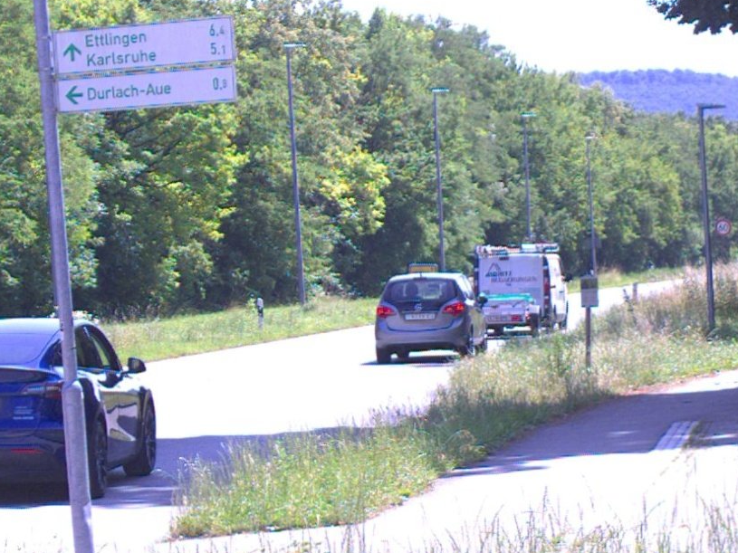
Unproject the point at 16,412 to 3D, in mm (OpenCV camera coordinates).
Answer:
(-2979, 1141, 26194)

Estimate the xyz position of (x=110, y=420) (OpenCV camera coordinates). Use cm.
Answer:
(-223, 123, 2672)

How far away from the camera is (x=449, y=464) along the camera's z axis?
25063mm

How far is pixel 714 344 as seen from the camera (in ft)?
152

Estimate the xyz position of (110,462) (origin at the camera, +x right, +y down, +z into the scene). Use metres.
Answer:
(-2.23, 1.58, 26.65)

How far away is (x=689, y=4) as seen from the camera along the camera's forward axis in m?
38.4

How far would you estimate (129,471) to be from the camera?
30.0 m

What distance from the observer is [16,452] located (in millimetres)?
26216

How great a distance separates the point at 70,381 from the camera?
26.3 metres

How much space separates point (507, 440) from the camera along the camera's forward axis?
2840cm

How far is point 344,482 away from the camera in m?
22.4

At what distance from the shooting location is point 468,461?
26405mm
